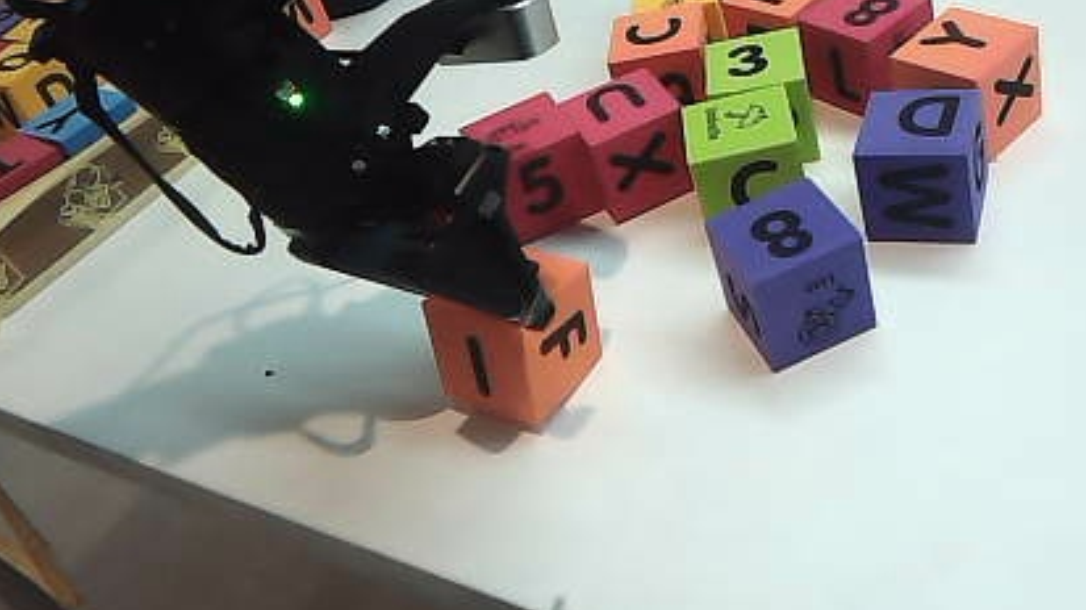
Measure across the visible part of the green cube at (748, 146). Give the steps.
True size ~ 5.1 cm
Endpoints: (688, 163), (795, 134)
Size in pixels = sqrt((795 - 688)**2 + (163 - 134)**2) = 111 px
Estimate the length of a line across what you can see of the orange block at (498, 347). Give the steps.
True size ~ 6.8 cm
Endpoints: (436, 363), (595, 323)
Size in pixels = sqrt((595 - 436)**2 + (363 - 323)**2) = 164 px
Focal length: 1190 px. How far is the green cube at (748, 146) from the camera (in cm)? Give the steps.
Distance from the camera = focal length * true size / size in pixels = 1190 * 5.1 / 111 = 54.7 cm
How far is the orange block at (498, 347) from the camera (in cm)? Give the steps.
Distance from the camera = focal length * true size / size in pixels = 1190 * 6.8 / 164 = 49.3 cm
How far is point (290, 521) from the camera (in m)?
0.497
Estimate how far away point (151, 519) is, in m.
1.578
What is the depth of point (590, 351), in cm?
51.3
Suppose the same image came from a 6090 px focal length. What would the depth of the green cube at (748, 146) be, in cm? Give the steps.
Distance from the camera = focal length * true size / size in pixels = 6090 * 5.1 / 111 = 279.8 cm
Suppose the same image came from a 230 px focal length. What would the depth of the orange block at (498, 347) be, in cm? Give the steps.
Distance from the camera = focal length * true size / size in pixels = 230 * 6.8 / 164 = 9.5 cm
